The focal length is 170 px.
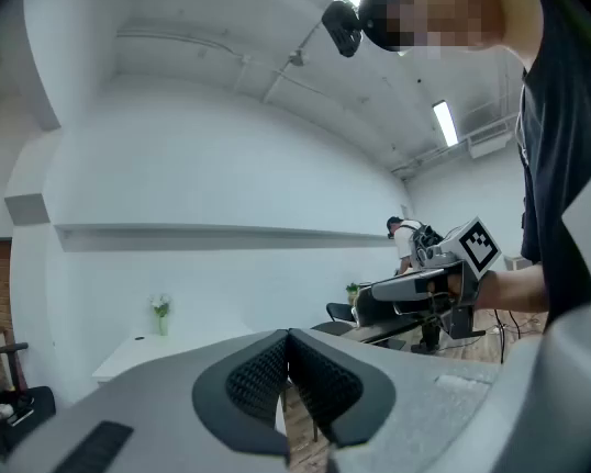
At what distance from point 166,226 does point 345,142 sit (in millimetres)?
2632

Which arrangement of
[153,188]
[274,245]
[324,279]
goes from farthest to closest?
[324,279] → [274,245] → [153,188]

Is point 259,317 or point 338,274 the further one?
point 338,274

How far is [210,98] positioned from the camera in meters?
1.244

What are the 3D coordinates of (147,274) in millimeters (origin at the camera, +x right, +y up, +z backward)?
(-1013, -254, -887)

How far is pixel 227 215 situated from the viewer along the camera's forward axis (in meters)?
1.163

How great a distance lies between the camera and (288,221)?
1465 millimetres

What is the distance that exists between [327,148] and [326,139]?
0.164 metres

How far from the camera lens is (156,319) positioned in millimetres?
852

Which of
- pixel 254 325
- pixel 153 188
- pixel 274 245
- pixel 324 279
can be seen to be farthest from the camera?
pixel 324 279

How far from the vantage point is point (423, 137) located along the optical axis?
2.392 meters

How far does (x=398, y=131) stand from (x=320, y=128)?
1.401 m

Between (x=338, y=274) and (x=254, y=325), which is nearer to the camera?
(x=254, y=325)

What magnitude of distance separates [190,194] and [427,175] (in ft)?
14.864

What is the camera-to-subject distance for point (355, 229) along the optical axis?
201.8cm

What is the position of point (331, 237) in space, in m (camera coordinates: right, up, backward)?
(0.424, -0.012, -1.948)

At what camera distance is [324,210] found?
176.3cm

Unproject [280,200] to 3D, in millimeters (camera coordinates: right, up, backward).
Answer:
(-131, 325, -1460)

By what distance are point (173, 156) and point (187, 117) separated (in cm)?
43.3

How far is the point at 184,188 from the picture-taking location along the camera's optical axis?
101.2 cm

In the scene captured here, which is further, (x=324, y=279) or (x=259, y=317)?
(x=324, y=279)

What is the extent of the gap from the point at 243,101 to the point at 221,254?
1605mm

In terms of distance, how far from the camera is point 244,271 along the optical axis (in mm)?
1299
